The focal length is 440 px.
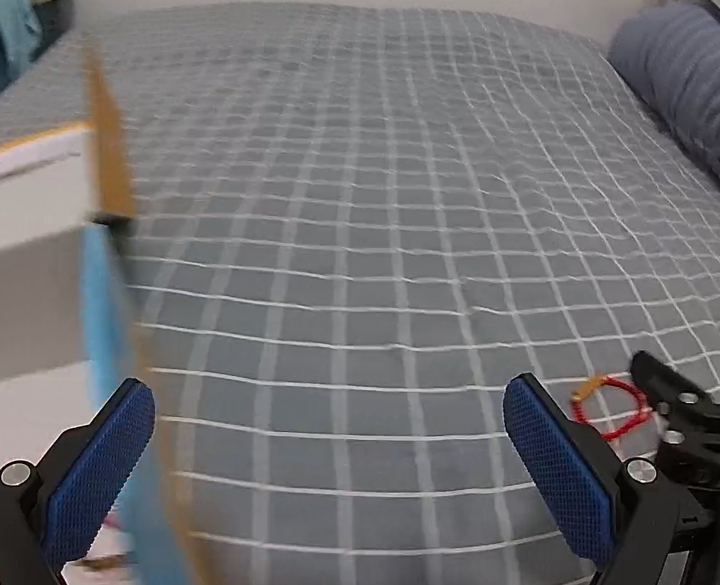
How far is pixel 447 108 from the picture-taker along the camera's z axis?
2.163 ft

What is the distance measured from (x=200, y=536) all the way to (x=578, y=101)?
93.0cm

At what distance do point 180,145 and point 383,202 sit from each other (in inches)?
11.64

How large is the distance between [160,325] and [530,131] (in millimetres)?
612

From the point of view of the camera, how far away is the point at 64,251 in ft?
0.707

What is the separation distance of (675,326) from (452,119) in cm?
44.9

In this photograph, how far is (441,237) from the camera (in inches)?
16.58

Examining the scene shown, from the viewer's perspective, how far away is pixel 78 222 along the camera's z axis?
0.210 m

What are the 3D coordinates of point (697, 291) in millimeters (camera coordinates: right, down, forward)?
(385, 6, 385)

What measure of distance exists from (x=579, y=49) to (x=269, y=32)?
0.772 m

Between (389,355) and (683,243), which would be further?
(683,243)

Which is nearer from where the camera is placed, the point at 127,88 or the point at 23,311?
the point at 23,311

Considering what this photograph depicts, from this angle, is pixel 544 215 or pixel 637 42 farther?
pixel 637 42

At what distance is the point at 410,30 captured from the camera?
85.4 centimetres

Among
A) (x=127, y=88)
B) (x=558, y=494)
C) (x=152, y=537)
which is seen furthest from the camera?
(x=127, y=88)

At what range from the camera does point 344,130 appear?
578mm

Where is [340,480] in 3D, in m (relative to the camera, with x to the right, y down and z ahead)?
(-0.011, 0.115, 0.248)

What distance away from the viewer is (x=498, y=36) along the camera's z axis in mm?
858

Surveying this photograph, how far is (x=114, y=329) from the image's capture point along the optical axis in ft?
0.627

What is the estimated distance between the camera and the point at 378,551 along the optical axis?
0.221 meters

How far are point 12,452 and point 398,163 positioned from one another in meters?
0.504

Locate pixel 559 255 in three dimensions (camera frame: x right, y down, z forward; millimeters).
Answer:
(206, -35, 415)

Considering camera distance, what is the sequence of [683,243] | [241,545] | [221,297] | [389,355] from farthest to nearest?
[683,243] → [221,297] → [389,355] → [241,545]
